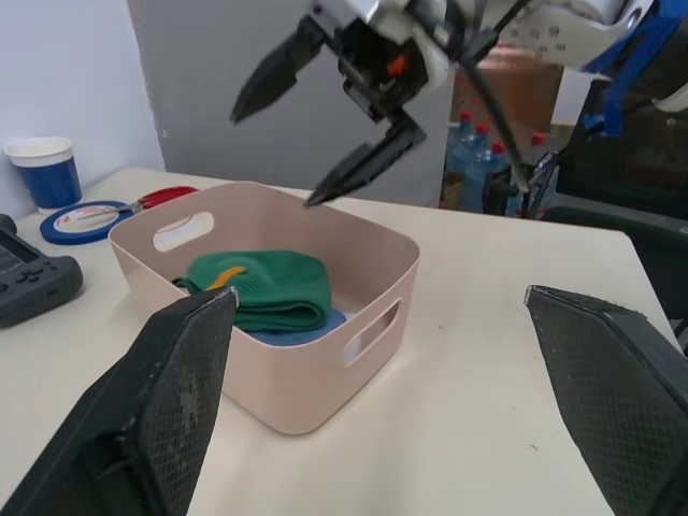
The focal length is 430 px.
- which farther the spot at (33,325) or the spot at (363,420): the spot at (33,325)
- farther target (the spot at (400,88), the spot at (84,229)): the spot at (84,229)
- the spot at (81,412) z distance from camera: 2 inches
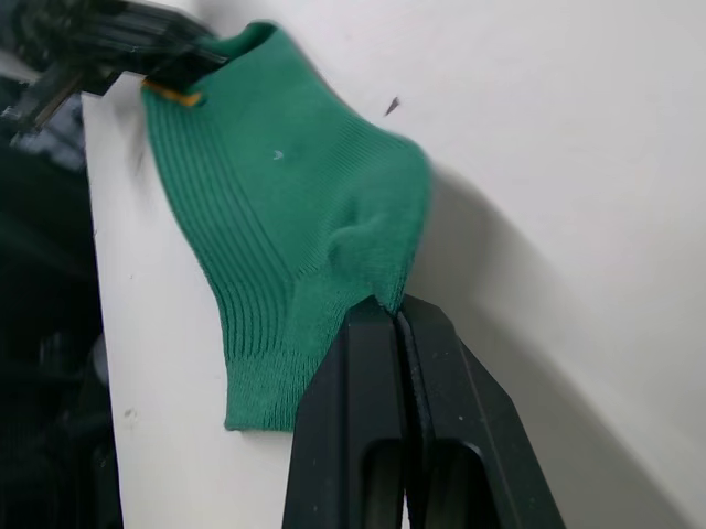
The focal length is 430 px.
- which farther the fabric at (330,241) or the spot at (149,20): the spot at (149,20)
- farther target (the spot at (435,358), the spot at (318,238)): the spot at (318,238)
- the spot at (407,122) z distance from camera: 6 inches
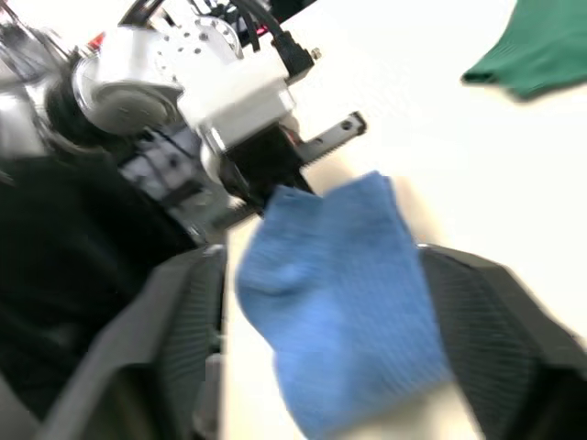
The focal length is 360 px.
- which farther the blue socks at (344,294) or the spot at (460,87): the spot at (460,87)
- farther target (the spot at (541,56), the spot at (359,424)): the spot at (541,56)
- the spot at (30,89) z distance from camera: 11 inches
